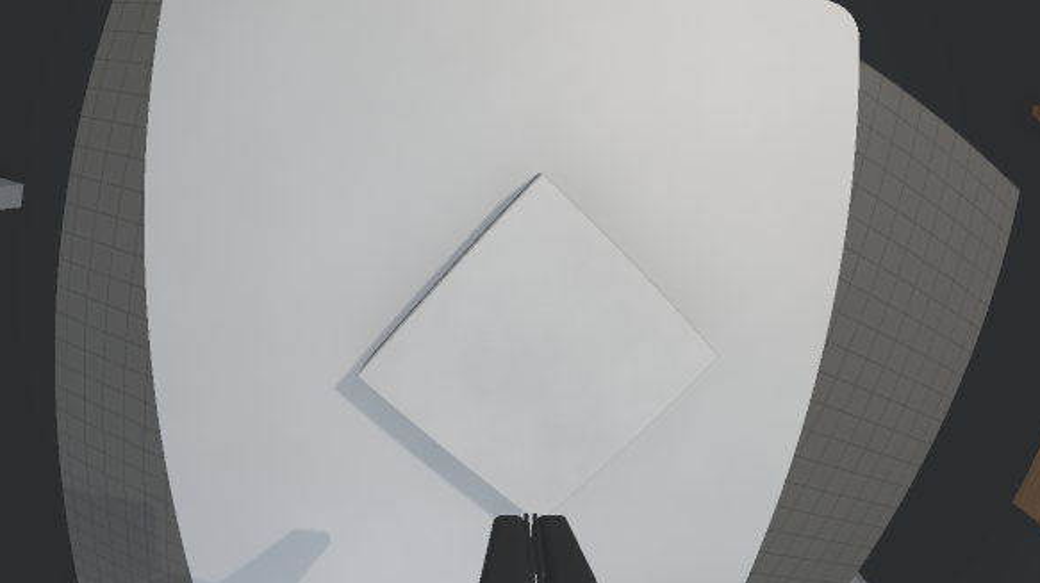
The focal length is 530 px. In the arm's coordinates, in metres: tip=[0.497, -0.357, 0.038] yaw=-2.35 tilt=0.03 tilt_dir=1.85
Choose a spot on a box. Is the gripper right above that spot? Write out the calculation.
Box: pixel (539, 352)
Where the gripper would land: (513, 363)
Offset right in the picture ≈ 0.011 m
Offset up in the picture ≈ 0.005 m
Picture right, in the arm's axes = (cos(yaw), sin(yaw)) = (cos(-2.35), sin(-2.35)) = (-0.703, -0.711)
Picture up, in the arm's axes = (-sin(yaw), cos(yaw)) = (0.711, -0.703)
Move = offset right × picture right + offset up × picture up = 0.011 × (-0.703, -0.711) + 0.005 × (0.711, -0.703) = (-0.004, -0.011) m
New position = tip + move = (0.497, -0.357) + (-0.004, -0.011) = (0.493, -0.368) m
Length of the move = √((-0.004)² + (-0.011)²) = 0.012 m
Lined up (within 0.02 m)? 0.012 < 0.02, so yes
